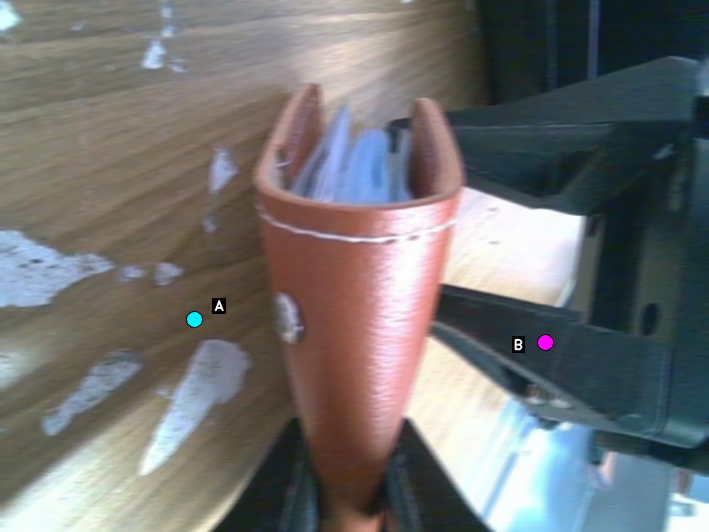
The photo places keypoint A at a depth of 11.0 cm.
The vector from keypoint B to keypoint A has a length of 7.9 cm.
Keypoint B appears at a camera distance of 11.5 cm.
